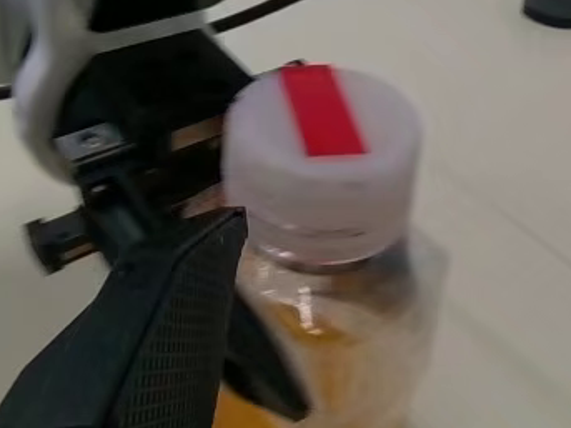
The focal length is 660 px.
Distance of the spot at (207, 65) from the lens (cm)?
Its depth is about 19.2cm.
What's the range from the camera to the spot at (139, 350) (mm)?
Estimated at 68mm.
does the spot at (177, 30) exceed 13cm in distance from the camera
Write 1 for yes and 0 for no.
1
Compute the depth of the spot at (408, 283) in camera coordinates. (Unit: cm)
Somewhere near 14.5cm.
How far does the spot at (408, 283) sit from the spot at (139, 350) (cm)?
That's roughly 8.8cm.
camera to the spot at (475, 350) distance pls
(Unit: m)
Looks like 0.300m.
